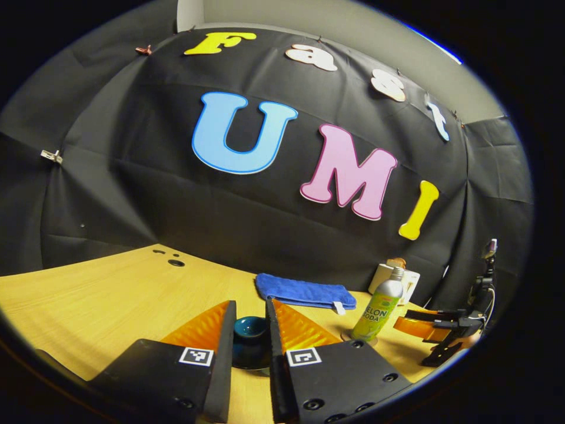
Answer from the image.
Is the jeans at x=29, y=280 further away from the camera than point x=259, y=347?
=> No jeans in view
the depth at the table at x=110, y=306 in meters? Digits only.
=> 0.165
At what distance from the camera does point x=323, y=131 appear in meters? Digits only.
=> 0.654
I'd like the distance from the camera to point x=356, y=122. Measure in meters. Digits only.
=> 0.673
